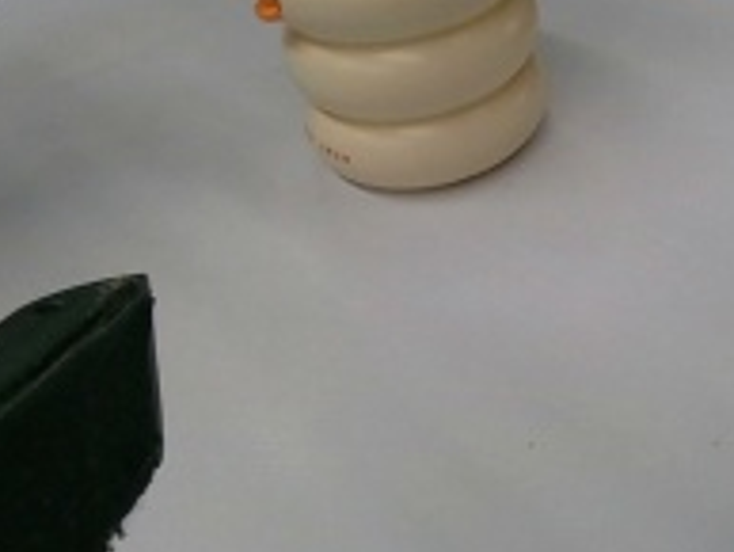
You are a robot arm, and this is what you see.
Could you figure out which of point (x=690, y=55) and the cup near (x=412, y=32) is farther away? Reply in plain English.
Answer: For point (x=690, y=55) versus the cup near (x=412, y=32), the deeper object is point (x=690, y=55).
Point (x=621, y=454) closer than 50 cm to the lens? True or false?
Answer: true
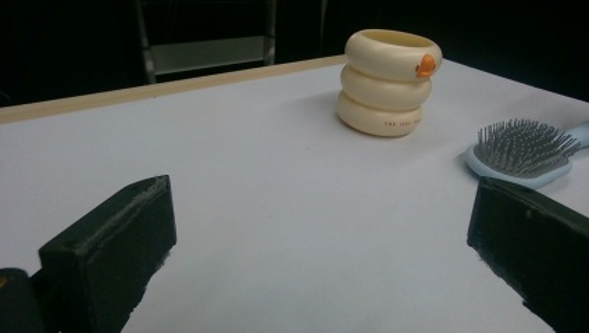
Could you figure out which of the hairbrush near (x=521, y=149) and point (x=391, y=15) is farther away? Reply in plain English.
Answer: For the hairbrush near (x=521, y=149) versus point (x=391, y=15), the deeper object is point (x=391, y=15).
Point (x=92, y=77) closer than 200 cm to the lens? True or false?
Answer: true
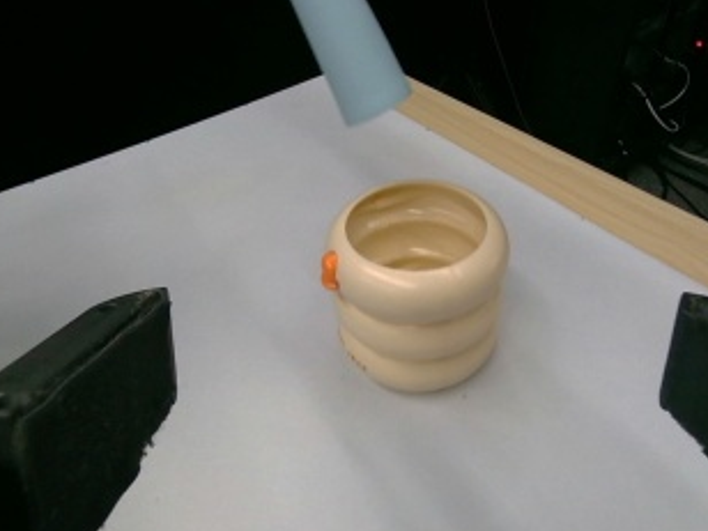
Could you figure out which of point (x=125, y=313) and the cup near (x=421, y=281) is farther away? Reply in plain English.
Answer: For point (x=125, y=313) versus the cup near (x=421, y=281), the deeper object is the cup near (x=421, y=281).
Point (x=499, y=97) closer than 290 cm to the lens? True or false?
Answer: true
